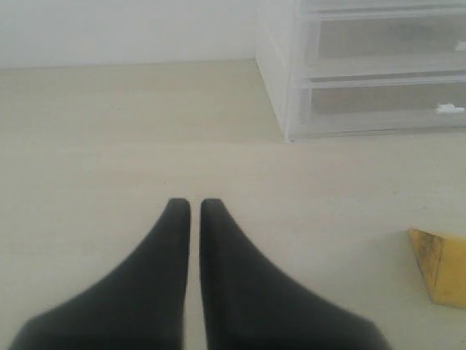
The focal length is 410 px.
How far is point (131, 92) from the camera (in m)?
0.616
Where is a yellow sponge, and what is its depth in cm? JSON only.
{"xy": [441, 254], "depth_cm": 29.9}
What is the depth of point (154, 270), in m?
0.076
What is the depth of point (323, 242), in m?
0.356
